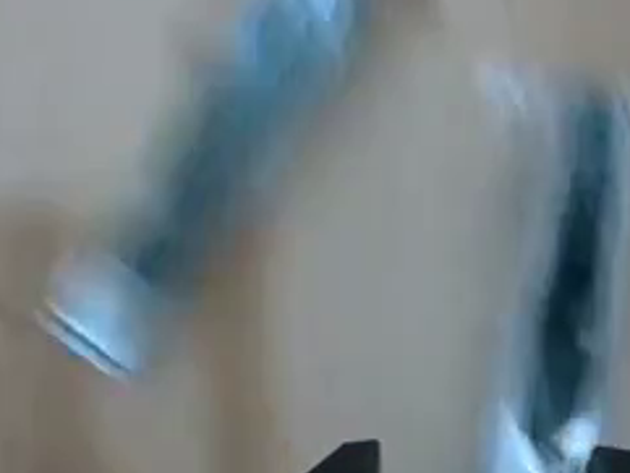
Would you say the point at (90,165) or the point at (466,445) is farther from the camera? point at (90,165)
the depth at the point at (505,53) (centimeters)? 14.7
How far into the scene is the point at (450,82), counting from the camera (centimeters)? 14.6
